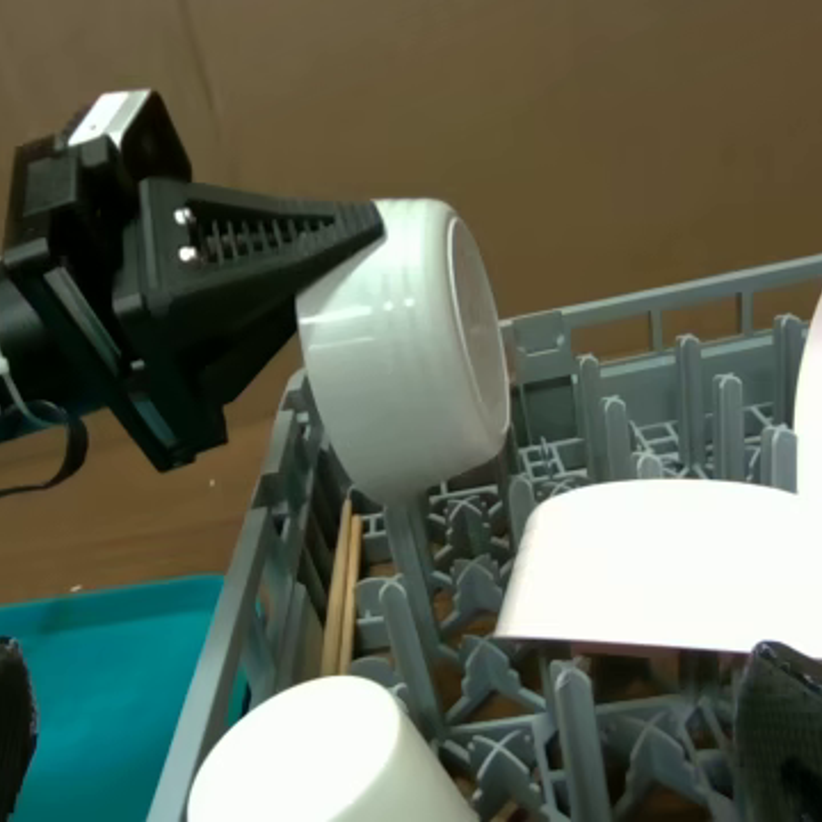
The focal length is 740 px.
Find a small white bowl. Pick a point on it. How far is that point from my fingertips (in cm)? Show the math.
Where the fingertips would meet: at (379, 680), depth: about 9.5 cm
Small white bowl: at (396, 316), depth: about 22.7 cm
Ahead = object depth - fingertip depth = 22.7 - 9.5 = 13.2 cm
Right of the fingertips: about 0.5 cm
Down from the fingertips: about -6.3 cm
Total distance = sqrt(ahead^2 + right^2 + down^2) = sqrt(13.2^2 + 0.5^2 + (-6.3)^2) = 14.6 cm
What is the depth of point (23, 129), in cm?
56.0
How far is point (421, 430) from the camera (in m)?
0.238
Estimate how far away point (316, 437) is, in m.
0.431
